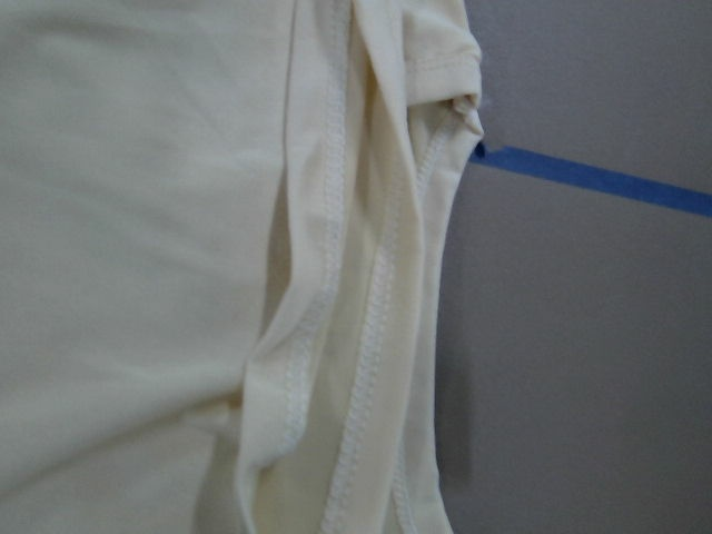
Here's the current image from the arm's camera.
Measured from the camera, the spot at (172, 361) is 15.4 centimetres away.
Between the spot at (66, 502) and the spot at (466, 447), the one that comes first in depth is the spot at (66, 502).
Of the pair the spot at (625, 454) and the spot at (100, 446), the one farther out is the spot at (625, 454).
